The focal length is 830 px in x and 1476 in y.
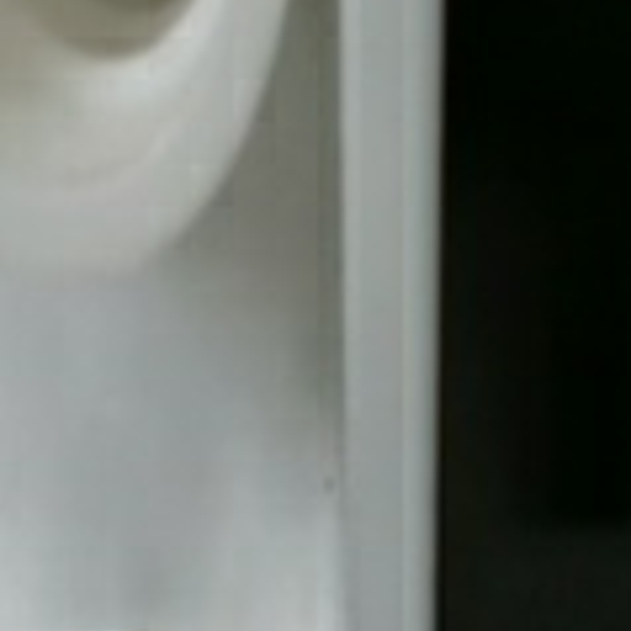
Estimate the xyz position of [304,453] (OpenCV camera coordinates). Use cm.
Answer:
(-0.1, 0.8, 9.2)

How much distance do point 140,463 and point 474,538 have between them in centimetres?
3.8

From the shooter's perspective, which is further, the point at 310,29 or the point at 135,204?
the point at 310,29

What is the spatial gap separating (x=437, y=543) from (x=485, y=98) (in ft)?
0.098

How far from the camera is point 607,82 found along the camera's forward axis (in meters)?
0.085

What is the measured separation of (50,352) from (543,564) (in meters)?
0.057

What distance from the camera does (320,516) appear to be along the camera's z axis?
9.3 cm

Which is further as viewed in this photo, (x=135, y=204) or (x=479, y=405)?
(x=479, y=405)

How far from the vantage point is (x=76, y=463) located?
0.093m

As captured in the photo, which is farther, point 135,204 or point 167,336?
point 167,336

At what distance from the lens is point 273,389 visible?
0.296ft

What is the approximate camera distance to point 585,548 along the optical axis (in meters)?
0.097

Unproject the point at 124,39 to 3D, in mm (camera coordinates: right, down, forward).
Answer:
(-18, -14, 78)

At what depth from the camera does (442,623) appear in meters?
0.099

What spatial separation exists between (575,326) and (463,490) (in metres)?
0.016

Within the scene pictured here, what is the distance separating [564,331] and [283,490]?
3.2 centimetres

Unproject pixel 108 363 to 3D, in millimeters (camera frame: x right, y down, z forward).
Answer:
(-22, 3, 90)

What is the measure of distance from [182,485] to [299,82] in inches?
1.14

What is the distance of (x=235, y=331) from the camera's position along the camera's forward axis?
0.291ft

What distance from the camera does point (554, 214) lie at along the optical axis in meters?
0.088

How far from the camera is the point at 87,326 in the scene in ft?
0.292
